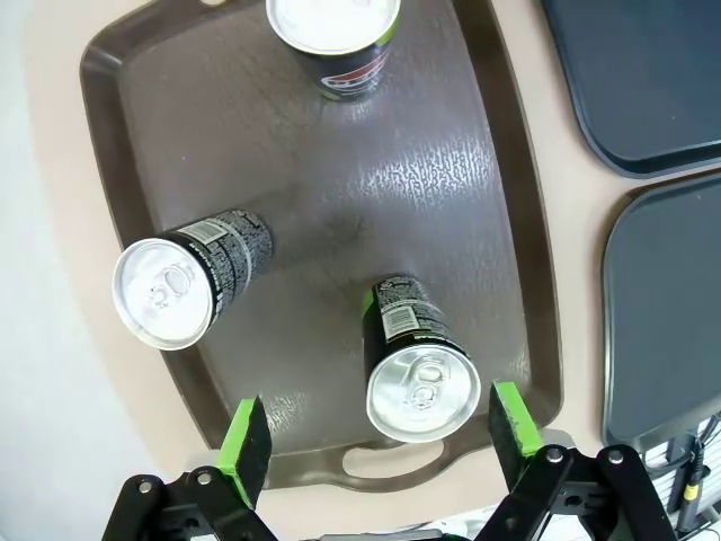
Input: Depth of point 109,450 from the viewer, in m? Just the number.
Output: 0.342
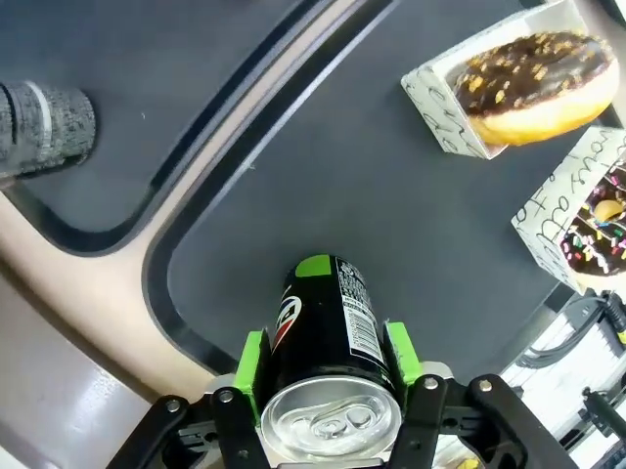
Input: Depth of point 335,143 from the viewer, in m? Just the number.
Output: 0.197
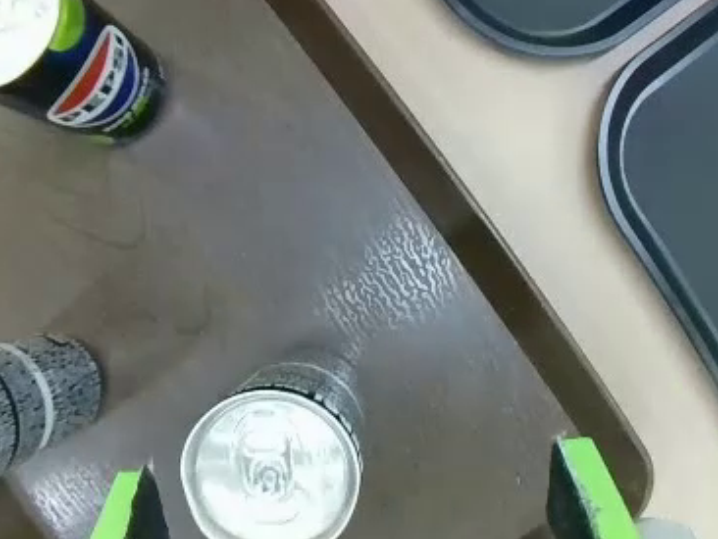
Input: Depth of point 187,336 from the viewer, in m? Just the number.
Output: 0.315
